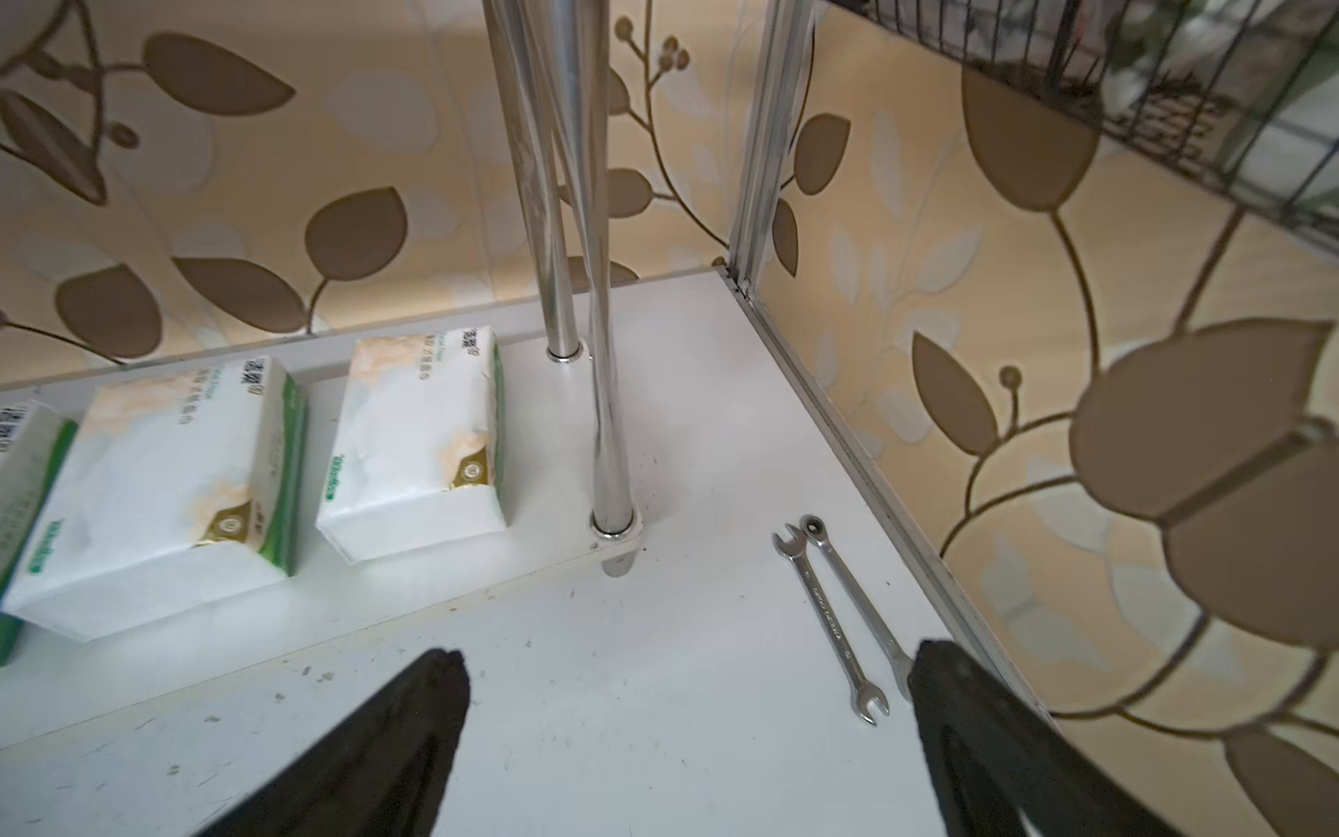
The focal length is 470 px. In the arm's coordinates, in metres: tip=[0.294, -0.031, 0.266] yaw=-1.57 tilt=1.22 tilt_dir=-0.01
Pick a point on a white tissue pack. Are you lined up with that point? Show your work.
White tissue pack: at (415, 457)
Going straight down, the gripper lands at: (663, 815)
Gap right in the image ≈ -0.149 m
Gap up in the image ≈ 0.136 m
Image right, in the arm's axes = (cos(yaw), sin(yaw)) = (cos(-1.57), sin(-1.57)) = (0.001, -1.000)
Image up, in the arm's axes = (-sin(yaw), cos(yaw)) = (1.000, 0.001)
Move = gap right · image right + gap up · image up = -0.149 · (0.001, -1.000) + 0.136 · (1.000, 0.001) = (0.136, 0.149) m
New position = tip + move = (0.294, -0.031) + (0.136, 0.149) = (0.430, 0.118) m
Distance to move = √(0.136² + 0.149²) = 0.202 m
Lined up (within 0.02 m)? 0.202 ≥ 0.02, so no
